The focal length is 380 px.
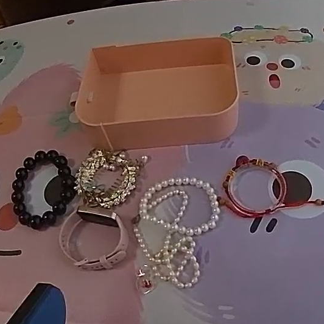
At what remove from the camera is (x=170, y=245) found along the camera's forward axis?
34.9cm

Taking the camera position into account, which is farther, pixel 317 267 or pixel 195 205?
pixel 195 205

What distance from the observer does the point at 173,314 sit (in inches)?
12.33

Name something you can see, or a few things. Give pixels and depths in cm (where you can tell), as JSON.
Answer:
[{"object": "black bead bracelet", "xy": [42, 190]}, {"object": "pink watch", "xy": [95, 235], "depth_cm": 36.9}, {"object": "red cord bracelet", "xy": [254, 187]}, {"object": "peach tray", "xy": [159, 102], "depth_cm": 45.2}]

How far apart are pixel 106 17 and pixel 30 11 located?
80.5 centimetres

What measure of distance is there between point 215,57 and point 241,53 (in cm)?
4.5

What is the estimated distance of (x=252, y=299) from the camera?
307 millimetres

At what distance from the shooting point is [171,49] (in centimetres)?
45.4

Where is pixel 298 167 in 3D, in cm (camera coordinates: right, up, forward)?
(14.2, -0.5, 37.3)

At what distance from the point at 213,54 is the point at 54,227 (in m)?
0.28

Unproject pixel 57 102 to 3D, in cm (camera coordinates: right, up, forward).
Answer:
(-14.1, 8.0, 48.7)

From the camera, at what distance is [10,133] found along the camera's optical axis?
47.3 cm

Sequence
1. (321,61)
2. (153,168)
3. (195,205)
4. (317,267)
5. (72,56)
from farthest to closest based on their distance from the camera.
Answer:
(72,56) → (321,61) → (153,168) → (195,205) → (317,267)

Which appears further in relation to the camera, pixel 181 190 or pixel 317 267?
pixel 181 190

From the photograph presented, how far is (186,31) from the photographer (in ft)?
1.73

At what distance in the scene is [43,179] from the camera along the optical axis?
0.42 meters

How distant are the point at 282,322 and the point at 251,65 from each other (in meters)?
0.32

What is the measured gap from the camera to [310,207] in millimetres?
345
